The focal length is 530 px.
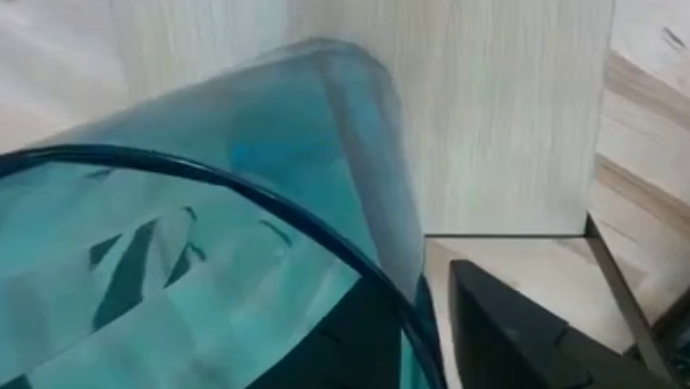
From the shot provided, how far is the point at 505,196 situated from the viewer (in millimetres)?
229

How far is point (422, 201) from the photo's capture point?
237 mm

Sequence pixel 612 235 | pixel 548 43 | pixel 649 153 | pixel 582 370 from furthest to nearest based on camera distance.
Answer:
pixel 612 235
pixel 649 153
pixel 548 43
pixel 582 370

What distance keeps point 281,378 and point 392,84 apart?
0.563ft

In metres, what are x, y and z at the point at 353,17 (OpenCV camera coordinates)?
(0.004, -0.070, 0.210)

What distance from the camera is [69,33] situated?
0.27m

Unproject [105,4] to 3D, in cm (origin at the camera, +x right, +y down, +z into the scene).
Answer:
(-11.5, -9.2, 26.5)

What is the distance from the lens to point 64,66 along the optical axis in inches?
11.10

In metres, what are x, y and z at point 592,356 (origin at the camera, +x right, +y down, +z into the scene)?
(0.031, 0.021, 0.065)

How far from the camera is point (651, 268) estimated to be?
10.72 inches

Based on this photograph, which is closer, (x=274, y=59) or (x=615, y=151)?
(x=274, y=59)

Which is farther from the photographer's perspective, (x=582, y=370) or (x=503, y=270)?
(x=503, y=270)

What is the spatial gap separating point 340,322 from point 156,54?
0.19 meters

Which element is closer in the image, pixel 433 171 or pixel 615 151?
pixel 433 171

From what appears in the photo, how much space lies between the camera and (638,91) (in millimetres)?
237

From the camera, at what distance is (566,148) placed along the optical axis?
0.707 feet

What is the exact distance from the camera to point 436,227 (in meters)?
0.24

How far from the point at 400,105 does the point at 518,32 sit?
0.06m

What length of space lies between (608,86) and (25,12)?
285 millimetres

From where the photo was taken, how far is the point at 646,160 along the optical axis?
25.0 centimetres

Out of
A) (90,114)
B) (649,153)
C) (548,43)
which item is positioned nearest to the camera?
(548,43)

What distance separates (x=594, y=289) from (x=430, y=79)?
6.33 inches

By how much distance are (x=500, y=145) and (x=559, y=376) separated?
6.66 inches
